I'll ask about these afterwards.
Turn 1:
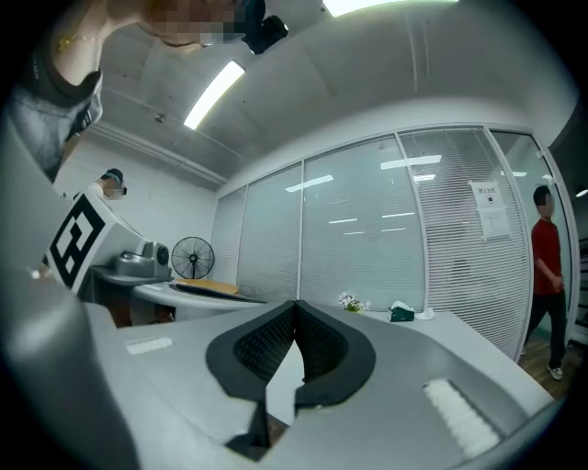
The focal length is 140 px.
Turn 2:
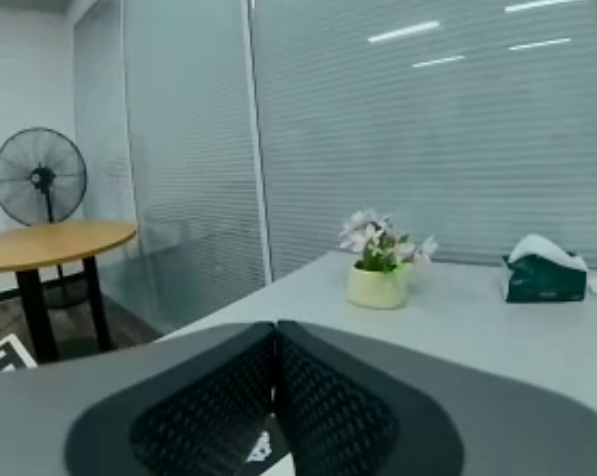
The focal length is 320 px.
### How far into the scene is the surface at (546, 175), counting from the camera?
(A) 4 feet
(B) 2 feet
B

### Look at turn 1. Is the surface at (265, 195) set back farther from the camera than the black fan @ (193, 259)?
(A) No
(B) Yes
A

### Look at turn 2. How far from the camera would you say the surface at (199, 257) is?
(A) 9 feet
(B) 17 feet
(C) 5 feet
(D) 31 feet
C

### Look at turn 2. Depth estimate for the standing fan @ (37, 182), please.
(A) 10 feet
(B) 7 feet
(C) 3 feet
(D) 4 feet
B

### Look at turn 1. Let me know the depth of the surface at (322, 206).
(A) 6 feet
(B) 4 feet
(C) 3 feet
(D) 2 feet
B

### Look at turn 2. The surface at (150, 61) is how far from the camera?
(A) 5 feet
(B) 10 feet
A

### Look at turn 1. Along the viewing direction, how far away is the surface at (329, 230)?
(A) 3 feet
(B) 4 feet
B

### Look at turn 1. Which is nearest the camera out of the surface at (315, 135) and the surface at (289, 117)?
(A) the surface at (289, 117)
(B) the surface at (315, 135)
B

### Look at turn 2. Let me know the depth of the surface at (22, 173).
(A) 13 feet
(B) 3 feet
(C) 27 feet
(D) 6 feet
D

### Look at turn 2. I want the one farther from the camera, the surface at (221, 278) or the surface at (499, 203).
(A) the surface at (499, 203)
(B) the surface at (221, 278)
B

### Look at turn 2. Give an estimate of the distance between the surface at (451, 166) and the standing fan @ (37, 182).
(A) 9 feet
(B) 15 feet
A

